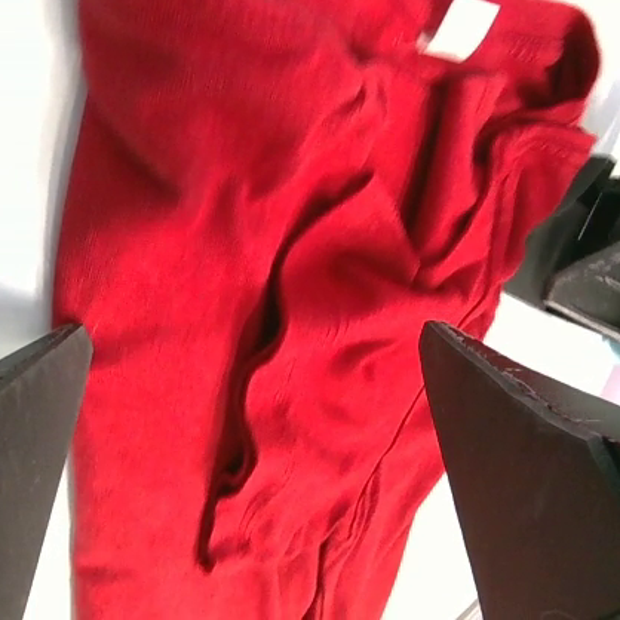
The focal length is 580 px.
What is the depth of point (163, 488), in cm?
19.1
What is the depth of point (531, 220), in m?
0.282
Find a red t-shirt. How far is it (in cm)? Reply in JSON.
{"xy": [230, 138], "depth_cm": 14.1}
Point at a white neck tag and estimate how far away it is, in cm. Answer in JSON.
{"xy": [470, 15], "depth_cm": 20.9}
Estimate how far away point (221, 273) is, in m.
0.174
